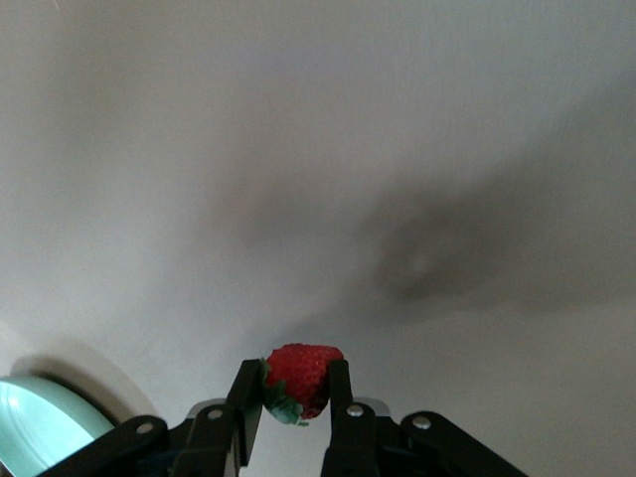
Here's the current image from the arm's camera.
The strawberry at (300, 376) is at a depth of 0.144 m.
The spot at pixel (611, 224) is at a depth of 0.145 m.
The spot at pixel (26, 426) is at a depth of 0.372 m.
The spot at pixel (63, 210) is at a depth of 0.247 m.
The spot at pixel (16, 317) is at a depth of 0.320 m.
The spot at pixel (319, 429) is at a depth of 0.248 m.
